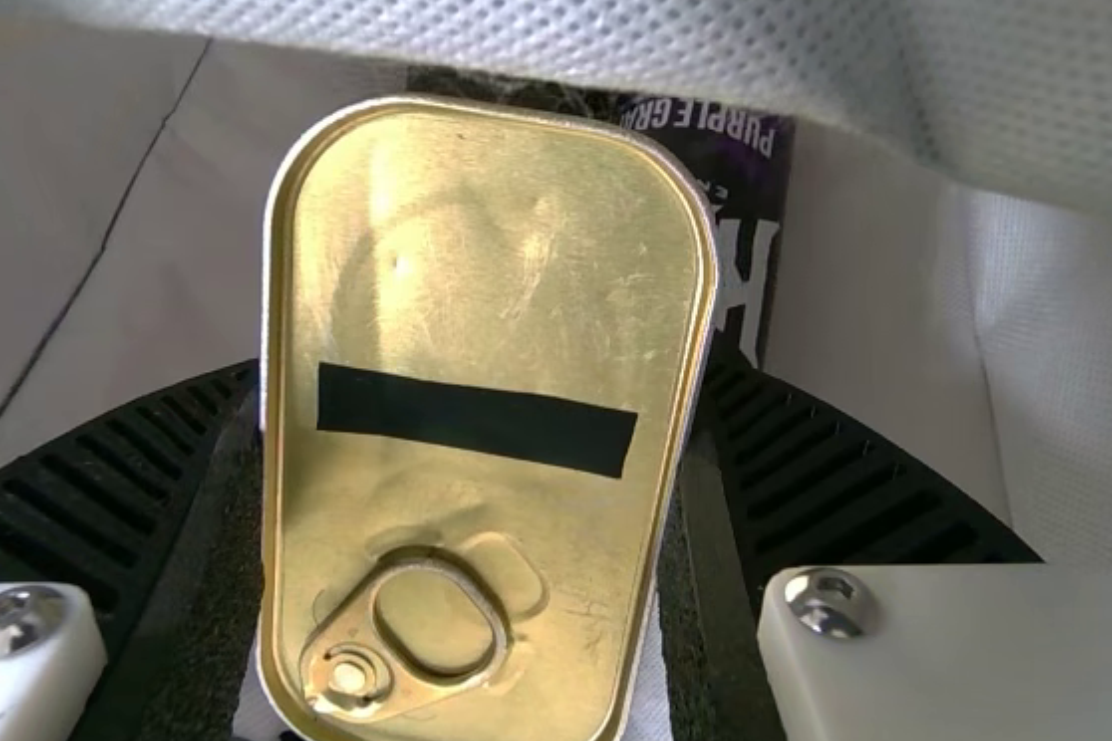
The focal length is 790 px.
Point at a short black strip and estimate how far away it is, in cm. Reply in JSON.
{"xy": [556, 431], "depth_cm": 9.7}
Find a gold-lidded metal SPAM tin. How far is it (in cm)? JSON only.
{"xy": [491, 291], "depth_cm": 9.4}
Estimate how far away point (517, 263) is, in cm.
9.3
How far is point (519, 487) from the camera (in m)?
0.100
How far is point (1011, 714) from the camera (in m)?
0.054
